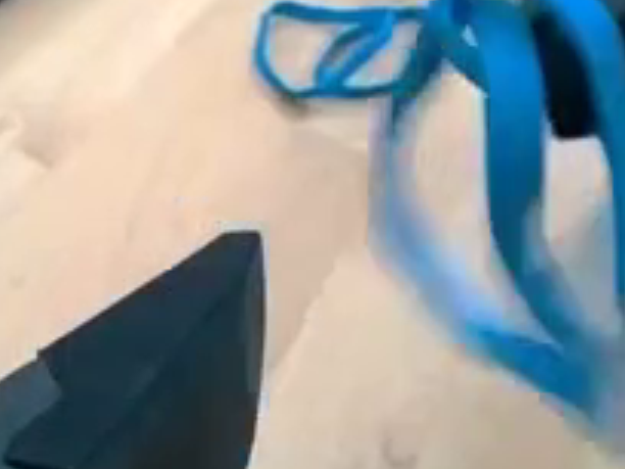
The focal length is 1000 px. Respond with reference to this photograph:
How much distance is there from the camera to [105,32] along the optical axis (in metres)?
0.37

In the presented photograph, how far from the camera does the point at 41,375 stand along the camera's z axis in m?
0.07

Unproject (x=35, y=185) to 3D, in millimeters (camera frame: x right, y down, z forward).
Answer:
(-86, -16, 317)

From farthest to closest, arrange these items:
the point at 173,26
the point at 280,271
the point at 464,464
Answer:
the point at 173,26, the point at 280,271, the point at 464,464

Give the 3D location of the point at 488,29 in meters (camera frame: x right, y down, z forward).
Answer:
(0.017, -0.020, 0.095)

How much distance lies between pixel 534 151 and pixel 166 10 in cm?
31.7

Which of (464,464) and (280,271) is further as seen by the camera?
(280,271)

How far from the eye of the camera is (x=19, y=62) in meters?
0.35

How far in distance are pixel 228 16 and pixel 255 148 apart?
74mm

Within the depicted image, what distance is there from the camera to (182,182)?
0.33 meters

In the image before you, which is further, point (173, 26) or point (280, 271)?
point (173, 26)

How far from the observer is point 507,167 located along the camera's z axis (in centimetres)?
9.3

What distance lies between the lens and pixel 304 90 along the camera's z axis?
1.217ft

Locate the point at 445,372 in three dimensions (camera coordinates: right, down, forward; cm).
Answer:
(4.1, 4.1, 30.4)

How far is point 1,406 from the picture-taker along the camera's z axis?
70 millimetres

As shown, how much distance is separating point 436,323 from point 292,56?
0.423ft

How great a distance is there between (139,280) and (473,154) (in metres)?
0.14

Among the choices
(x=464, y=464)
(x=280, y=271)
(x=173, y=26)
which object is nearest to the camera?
(x=464, y=464)

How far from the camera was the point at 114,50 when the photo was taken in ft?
1.20

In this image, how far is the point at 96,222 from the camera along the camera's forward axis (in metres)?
0.31

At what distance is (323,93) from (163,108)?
6.1 centimetres
